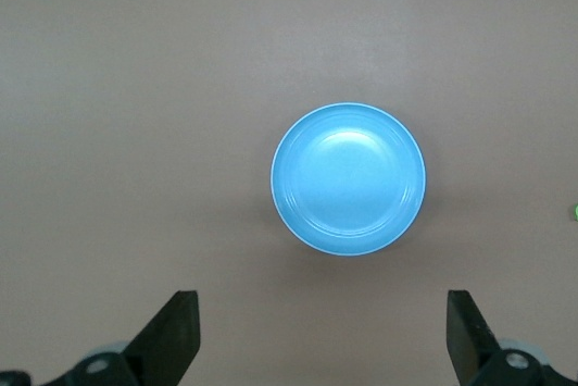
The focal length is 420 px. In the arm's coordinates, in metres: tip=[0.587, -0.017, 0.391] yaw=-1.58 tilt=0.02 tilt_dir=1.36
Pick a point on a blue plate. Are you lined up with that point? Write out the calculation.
Blue plate: at (349, 165)
Where the gripper would land: (348, 162)
Gap right in the image ≈ 0.001 m
Gap up in the image ≈ -0.004 m
Image right, in the arm's axes = (cos(yaw), sin(yaw)) = (cos(-1.58), sin(-1.58)) = (-0.009, -1.000)
Image up, in the arm's axes = (-sin(yaw), cos(yaw)) = (1.000, -0.009)
Move = gap right × image right + gap up × image up = 0.001 × (-0.009, -1.000) + (-0.004) × (1.000, -0.009) = (-0.004, -0.001) m
New position = tip + move = (0.587, -0.017) + (-0.004, -0.001) = (0.583, -0.018) m
Distance to move = √((-0.004)² + (-0.001)²) = 0.004 m
Lined up (within 0.02 m)? 0.004 < 0.02, so yes
